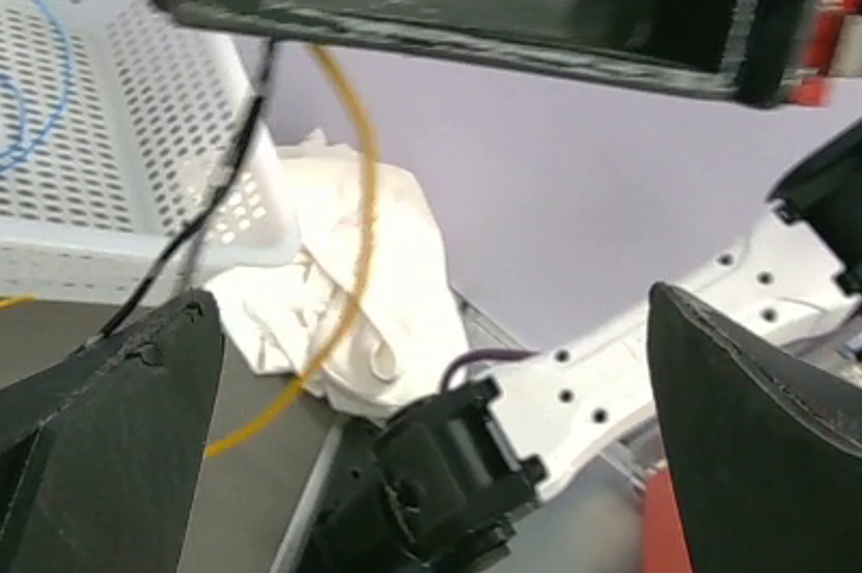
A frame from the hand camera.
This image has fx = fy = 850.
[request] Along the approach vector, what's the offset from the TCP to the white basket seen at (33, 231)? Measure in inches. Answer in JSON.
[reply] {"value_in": 5.9}
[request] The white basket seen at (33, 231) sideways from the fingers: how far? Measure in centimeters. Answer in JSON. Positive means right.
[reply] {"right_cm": -17.9}
